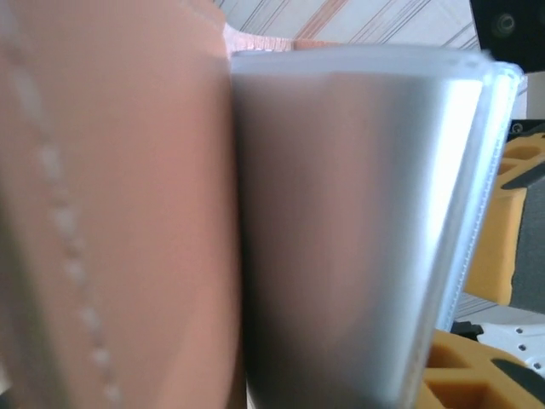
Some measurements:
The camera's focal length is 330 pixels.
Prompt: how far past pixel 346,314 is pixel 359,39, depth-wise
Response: Depth difference is 56.3 cm.

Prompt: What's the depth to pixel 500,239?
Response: Approximately 9.3 cm.

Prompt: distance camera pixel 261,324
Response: It's 6.5 cm away.

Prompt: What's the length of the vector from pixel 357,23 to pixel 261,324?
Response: ~67.1 cm

